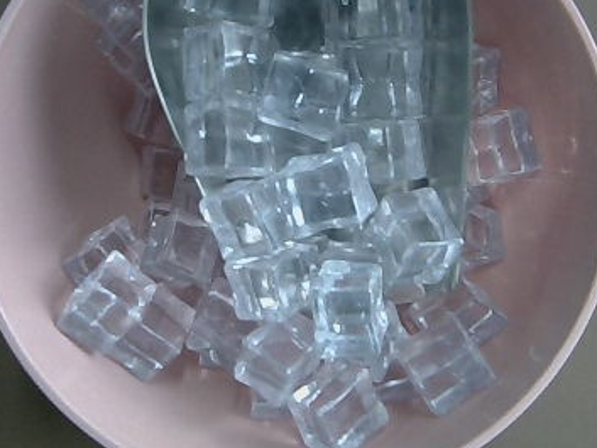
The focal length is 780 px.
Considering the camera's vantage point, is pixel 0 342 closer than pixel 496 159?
No

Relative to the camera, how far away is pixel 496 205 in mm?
300

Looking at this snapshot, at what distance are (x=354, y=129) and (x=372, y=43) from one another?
1.14 inches

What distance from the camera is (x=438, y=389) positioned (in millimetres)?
265

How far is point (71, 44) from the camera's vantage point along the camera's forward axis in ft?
0.867

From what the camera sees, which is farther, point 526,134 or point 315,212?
point 526,134

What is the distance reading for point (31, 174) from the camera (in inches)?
10.33

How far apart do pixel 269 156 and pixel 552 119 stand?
102 millimetres

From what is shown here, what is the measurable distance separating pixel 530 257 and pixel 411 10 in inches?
3.92

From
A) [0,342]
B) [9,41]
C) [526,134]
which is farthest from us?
[0,342]

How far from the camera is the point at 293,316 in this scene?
254mm

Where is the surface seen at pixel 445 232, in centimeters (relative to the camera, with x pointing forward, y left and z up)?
(24.7, -4.6, -0.3)

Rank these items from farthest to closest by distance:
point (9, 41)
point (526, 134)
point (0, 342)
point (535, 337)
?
1. point (0, 342)
2. point (526, 134)
3. point (535, 337)
4. point (9, 41)

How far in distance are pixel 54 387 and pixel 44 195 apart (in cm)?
6.9

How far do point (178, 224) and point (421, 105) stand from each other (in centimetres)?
9.6

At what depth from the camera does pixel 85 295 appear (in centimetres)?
26.5

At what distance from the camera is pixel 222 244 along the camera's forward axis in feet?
0.819

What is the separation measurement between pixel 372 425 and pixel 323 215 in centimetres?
7.5

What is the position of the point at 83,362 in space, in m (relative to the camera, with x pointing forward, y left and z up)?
(0.260, 0.071, -0.046)

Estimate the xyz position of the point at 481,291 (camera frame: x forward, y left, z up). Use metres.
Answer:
(0.291, -0.067, -0.025)

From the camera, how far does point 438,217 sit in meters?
0.248

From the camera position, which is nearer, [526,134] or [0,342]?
[526,134]

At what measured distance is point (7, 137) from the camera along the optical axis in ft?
0.810
